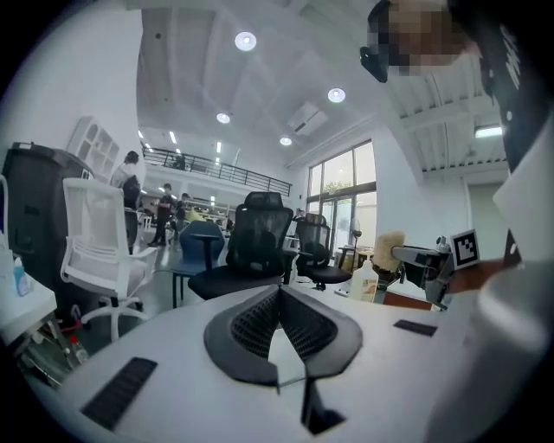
Query: What's the camera's distance to the surface at <189, 146>?
Result: 4.67 m.
Query: What's the camera's distance to the surface at <320, 195>?
Result: 5.21 m.
Query: What's the camera's distance to the surface at <208, 266>?
Result: 0.83 m.
Query: What's the camera's distance to the surface at <227, 166>?
Result: 5.39 m.
